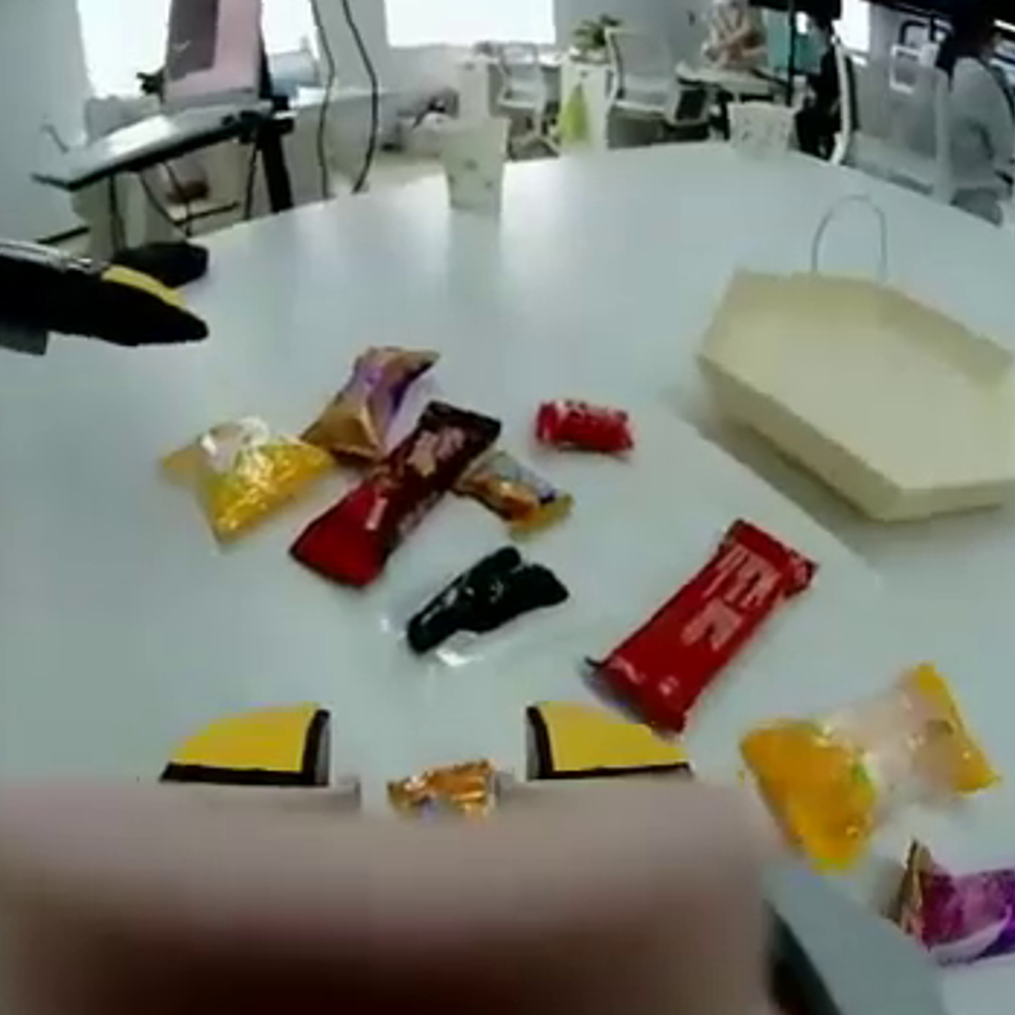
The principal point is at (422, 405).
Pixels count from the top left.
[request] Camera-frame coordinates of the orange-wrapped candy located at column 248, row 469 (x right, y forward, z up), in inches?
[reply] (-2.8, 9.2, -0.7)
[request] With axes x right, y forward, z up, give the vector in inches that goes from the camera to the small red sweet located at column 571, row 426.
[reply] (2.3, 9.8, 0.0)
